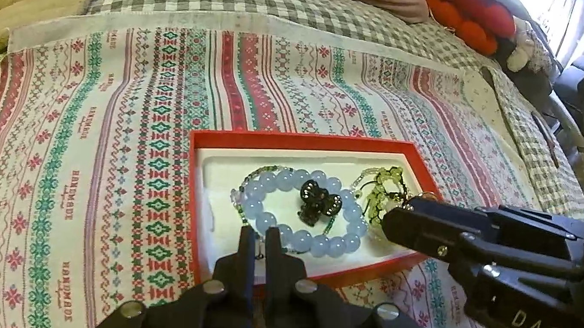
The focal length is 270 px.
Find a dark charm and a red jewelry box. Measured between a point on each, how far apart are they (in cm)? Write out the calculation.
Dark charm: pixel (318, 202), depth ≈ 14.7 cm
Red jewelry box: pixel (222, 157), depth ≈ 16.2 cm
Offset across the image ≈ 6.2 cm
Depth offset = 16.2 − 14.7 = 1.5 cm
Total distance = √(offset across the image² + depth offset²) = √(6.2² + 1.5²) = 6.4 cm
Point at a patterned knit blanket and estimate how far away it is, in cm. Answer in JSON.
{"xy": [59, 211], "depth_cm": 14.7}
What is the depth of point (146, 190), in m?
0.177
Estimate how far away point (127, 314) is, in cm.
6.2
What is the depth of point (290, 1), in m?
0.345
